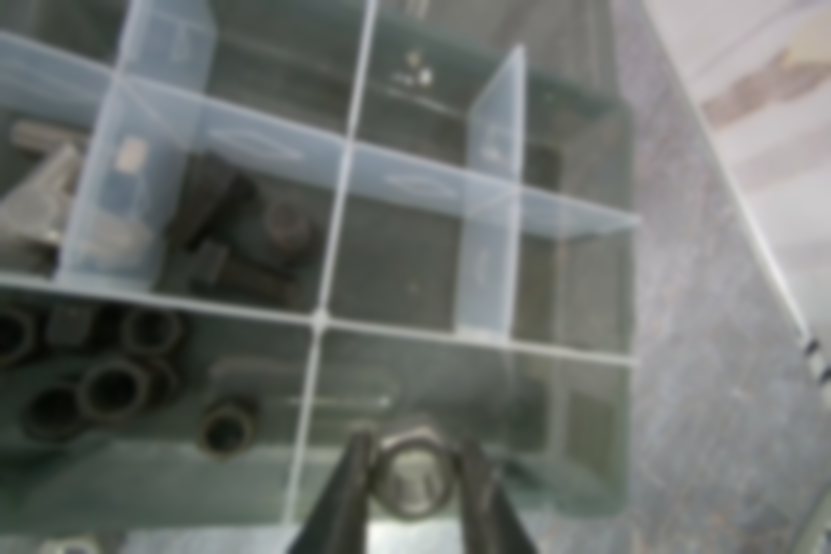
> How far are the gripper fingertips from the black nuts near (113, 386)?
The straight-line distance between the gripper tips and the black nuts near (113, 386) is 0.117 m.
